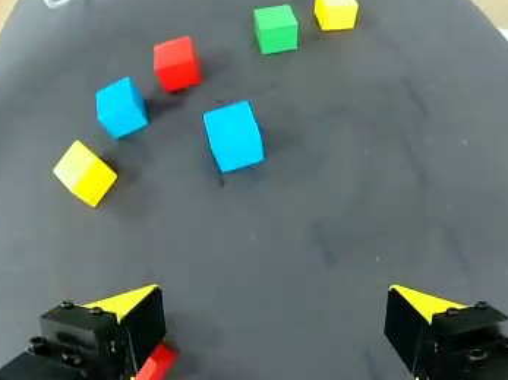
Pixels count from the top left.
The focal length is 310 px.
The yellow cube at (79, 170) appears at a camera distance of 17.2 cm.
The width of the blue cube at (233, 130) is 3.0 cm.
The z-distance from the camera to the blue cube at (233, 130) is 18.2 cm.
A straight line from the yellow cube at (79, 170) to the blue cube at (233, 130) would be 10.8 cm long.
